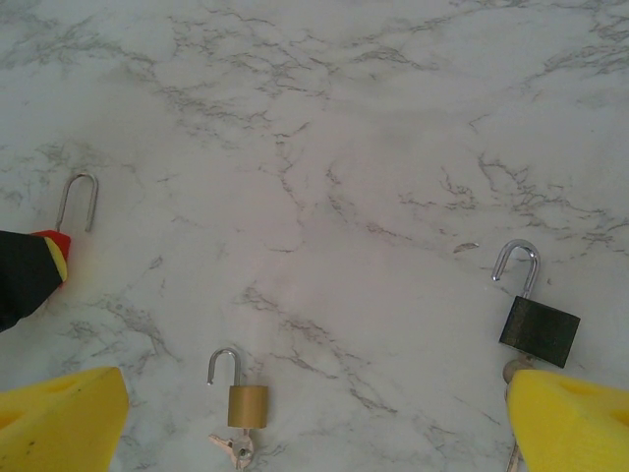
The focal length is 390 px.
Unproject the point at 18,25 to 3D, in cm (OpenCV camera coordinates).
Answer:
(-35.0, -25.3, 45.5)

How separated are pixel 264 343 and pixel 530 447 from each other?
0.191 metres

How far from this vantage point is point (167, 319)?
28.3cm

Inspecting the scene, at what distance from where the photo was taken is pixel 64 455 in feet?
0.240

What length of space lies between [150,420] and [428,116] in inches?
11.22

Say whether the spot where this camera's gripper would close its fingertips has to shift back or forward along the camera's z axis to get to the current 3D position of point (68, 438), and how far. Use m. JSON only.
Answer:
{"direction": "back", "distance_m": 0.019}

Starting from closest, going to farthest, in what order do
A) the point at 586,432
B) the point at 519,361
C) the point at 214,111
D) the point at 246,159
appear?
the point at 586,432 → the point at 519,361 → the point at 246,159 → the point at 214,111

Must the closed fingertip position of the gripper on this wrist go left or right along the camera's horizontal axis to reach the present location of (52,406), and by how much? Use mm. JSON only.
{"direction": "left", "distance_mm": 49}

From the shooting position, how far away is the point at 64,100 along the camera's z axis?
0.390 m

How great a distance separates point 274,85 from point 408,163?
0.133m

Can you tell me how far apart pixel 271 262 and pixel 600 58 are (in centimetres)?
25.3

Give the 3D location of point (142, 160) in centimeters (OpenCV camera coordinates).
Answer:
(-14.9, -6.8, 33.5)

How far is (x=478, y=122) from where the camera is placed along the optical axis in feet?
0.846

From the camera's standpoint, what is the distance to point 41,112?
15.55 inches

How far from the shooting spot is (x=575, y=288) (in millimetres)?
214

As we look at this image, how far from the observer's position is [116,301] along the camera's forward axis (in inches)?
11.84

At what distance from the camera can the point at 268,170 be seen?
0.295 meters

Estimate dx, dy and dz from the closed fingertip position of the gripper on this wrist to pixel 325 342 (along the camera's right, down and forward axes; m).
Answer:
(0.007, 0.029, 0.152)

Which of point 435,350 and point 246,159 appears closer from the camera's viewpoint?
point 435,350

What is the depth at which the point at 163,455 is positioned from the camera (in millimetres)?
255

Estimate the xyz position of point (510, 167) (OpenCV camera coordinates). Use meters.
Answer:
(0.124, -0.045, 0.243)

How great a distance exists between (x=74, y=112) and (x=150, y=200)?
0.151 m

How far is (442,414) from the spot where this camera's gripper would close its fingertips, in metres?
0.154

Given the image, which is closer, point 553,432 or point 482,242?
point 553,432

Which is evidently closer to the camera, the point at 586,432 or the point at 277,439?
the point at 586,432

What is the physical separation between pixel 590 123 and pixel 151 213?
0.318 metres

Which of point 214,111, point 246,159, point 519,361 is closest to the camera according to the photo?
point 519,361
